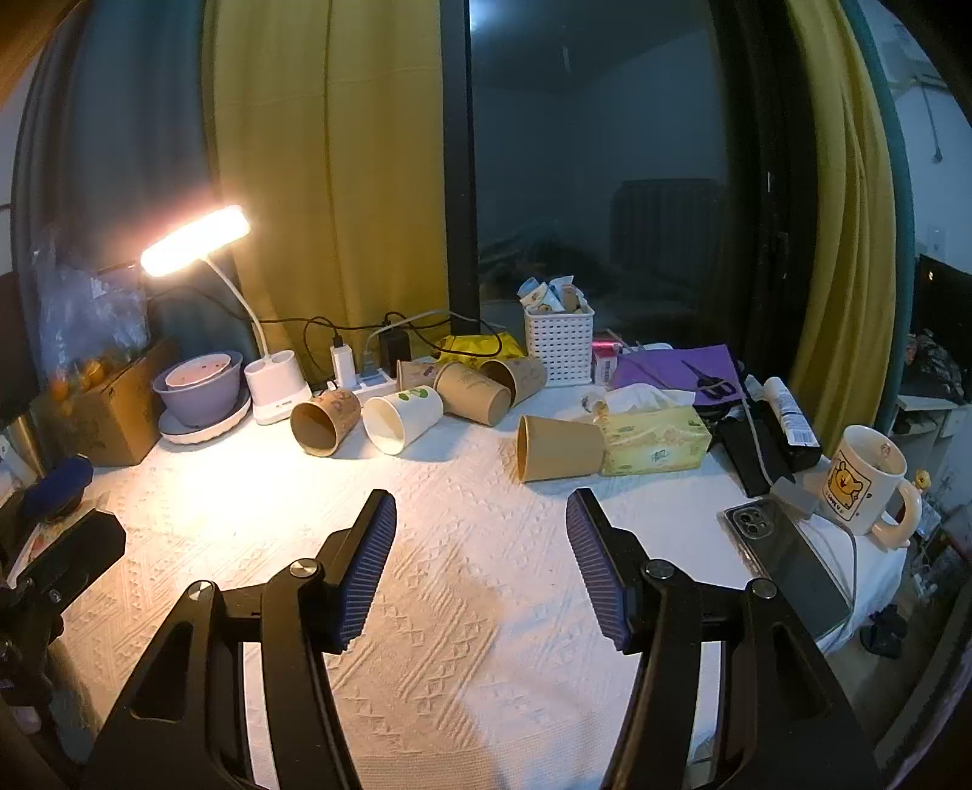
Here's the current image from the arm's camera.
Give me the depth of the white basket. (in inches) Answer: 20.9 in
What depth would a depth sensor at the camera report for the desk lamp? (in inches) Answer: 20.2 in
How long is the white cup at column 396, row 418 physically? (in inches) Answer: 3.8 in
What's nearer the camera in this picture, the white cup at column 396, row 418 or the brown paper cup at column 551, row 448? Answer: the brown paper cup
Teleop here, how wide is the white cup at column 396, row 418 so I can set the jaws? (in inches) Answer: 2.4 in
